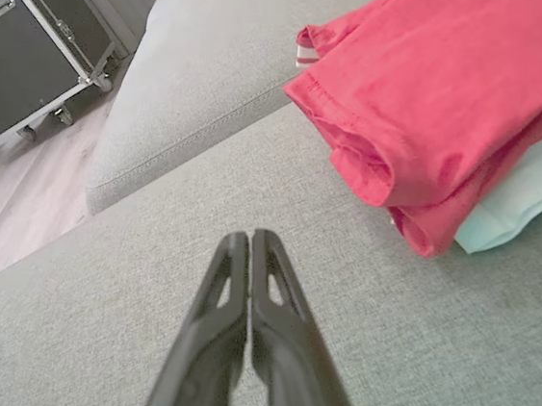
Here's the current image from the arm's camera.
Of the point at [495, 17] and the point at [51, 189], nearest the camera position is the point at [495, 17].
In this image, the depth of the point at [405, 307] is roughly 18.9 centimeters.
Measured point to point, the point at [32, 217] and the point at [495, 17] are 183.3 centimeters apart.
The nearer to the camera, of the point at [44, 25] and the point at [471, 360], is the point at [471, 360].
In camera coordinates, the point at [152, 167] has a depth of 60.4 centimeters.
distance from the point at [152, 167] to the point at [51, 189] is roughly 149.4 centimeters
